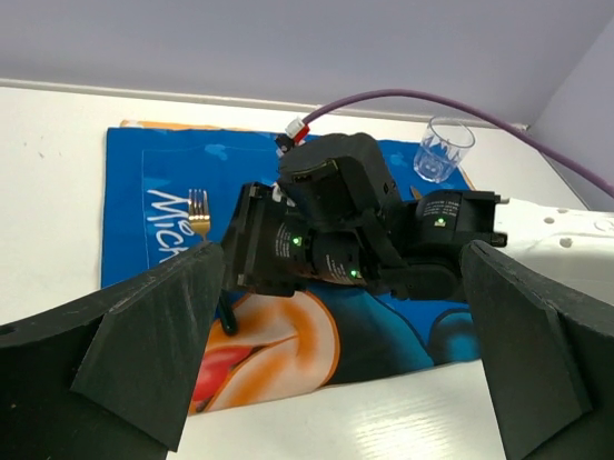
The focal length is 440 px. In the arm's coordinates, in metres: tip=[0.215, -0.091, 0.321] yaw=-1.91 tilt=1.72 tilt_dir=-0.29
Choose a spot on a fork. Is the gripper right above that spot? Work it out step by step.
Fork: at (198, 212)
Spot straight below the gripper: below the picture
Gap right in the picture ≈ -0.099 m
Gap up in the picture ≈ 0.283 m
Picture right, in the arm's axes = (cos(yaw), sin(yaw)) = (cos(-1.91), sin(-1.91)) = (-0.333, -0.943)
Picture up, in the arm's axes = (-sin(yaw), cos(yaw)) = (0.943, -0.333)
Move = gap right * picture right + gap up * picture up = -0.099 * (-0.333, -0.943) + 0.283 * (0.943, -0.333) = (0.300, -0.001) m
Target = tip + move = (0.215, -0.091) + (0.300, -0.001) = (0.515, -0.092) m
Distance to move = sqrt(0.300^2 + (-0.001)^2) = 0.300 m
Lined up (within 0.02 m)? 0.300 >= 0.02, so no
